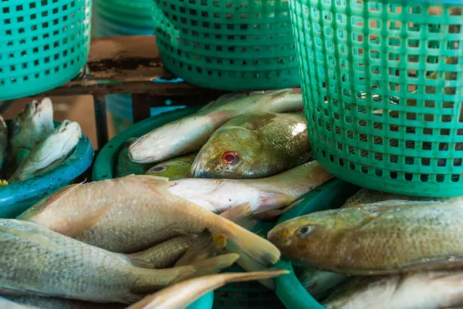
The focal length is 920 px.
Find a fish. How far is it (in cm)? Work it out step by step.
Location: (143, 219)
Edges: (18, 216), (277, 249)
Span in the image = sqrt((277 - 18)^2 + (249 - 216)^2) = 261 px
Physical span ≈ 32.0 cm
Depth = focal length * physical span / span in the image = 920 * 32.0 / 261 = 112.8 cm
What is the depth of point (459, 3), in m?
0.981
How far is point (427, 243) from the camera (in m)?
0.991
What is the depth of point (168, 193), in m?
1.131
